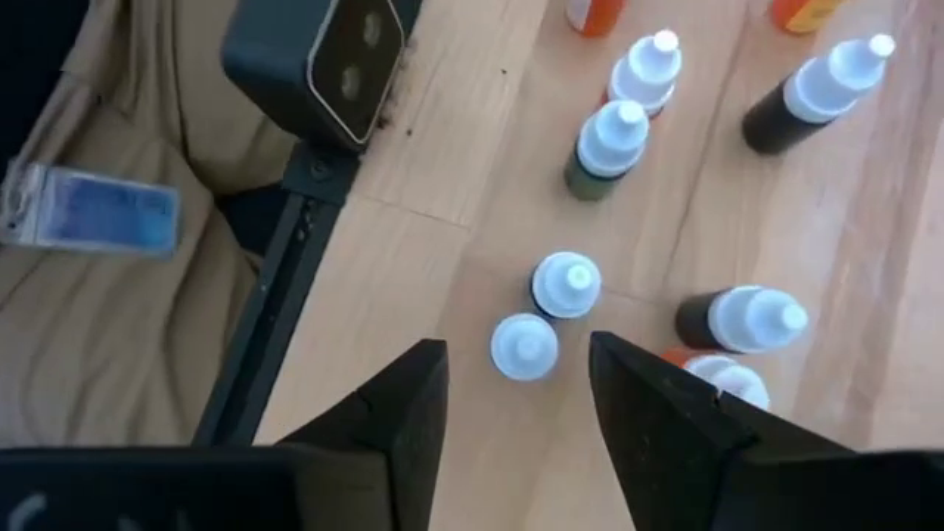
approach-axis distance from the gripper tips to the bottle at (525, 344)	0.9 centimetres
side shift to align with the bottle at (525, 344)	Right: 0.2 centimetres
